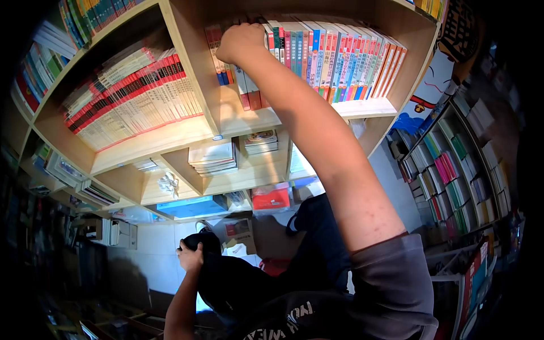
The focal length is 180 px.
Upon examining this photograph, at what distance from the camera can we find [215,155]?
68.8 cm

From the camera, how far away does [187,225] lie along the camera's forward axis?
46.22 inches

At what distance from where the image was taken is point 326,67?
36.3cm

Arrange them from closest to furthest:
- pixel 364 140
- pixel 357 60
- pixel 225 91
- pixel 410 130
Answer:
pixel 357 60 < pixel 225 91 < pixel 364 140 < pixel 410 130

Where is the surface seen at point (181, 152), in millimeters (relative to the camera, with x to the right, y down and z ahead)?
(-322, -75, 621)

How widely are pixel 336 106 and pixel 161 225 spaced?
4.650 feet

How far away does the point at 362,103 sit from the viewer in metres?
0.476

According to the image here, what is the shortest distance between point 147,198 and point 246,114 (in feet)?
2.381

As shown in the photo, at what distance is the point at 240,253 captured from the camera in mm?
1000

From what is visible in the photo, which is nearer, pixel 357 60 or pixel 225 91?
pixel 357 60

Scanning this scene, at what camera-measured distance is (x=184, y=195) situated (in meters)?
0.790

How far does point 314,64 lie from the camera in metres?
0.353

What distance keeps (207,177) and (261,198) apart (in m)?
0.319

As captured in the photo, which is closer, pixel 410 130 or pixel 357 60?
pixel 357 60

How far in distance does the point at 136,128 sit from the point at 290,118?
51.0 cm

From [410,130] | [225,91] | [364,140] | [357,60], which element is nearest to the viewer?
[357,60]

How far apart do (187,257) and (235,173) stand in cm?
43.7

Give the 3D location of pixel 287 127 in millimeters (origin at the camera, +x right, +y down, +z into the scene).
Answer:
(35, -68, 262)

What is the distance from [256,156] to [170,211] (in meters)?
0.632

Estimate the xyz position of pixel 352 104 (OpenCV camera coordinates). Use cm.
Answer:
(27.9, -21.4, 47.4)

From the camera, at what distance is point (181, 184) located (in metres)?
0.803

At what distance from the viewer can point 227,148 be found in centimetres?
70.5
